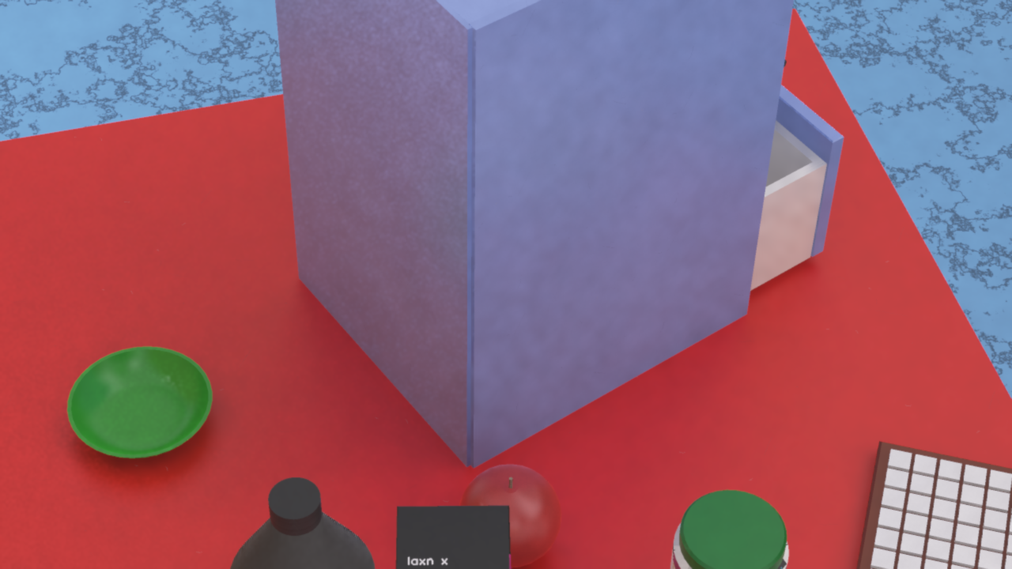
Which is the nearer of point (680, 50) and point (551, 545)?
point (680, 50)

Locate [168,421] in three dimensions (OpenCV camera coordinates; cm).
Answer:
(-26.1, 10.6, 162.8)

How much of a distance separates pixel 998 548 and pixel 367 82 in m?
0.574

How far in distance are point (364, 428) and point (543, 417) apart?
0.139 m

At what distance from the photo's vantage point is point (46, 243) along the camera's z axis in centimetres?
176.0

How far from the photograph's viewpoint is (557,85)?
1.369 metres

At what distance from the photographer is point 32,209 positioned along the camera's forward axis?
70.35 inches

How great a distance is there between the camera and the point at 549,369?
1584mm

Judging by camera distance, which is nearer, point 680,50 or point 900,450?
point 680,50

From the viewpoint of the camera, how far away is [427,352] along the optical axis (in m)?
1.572

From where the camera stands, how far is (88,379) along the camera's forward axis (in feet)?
5.370

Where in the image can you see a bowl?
(139, 402)

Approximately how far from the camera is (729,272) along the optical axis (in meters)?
1.657

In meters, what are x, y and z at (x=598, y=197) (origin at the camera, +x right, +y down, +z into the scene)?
(0.065, -0.062, 1.479)

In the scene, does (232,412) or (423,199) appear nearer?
(423,199)

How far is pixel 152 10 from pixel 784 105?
74.80 inches

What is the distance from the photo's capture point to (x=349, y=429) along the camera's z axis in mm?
1630

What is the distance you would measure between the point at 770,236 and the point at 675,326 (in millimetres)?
111
